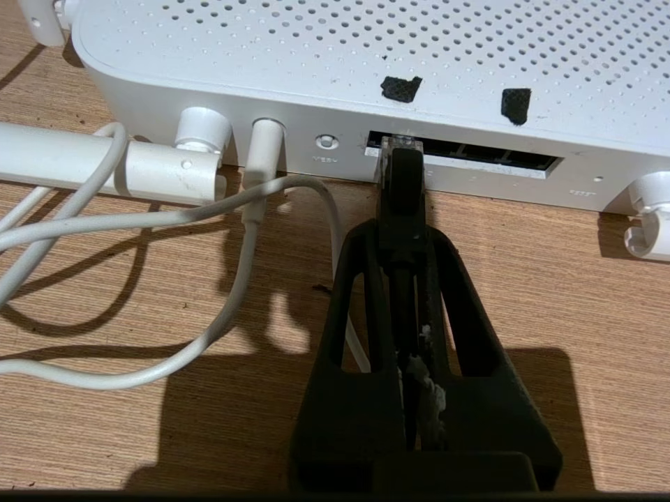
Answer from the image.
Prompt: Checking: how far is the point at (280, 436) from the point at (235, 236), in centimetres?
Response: 5.5

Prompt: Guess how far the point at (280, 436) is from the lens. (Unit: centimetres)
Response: 10.9

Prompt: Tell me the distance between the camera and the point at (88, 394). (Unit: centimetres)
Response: 11.1

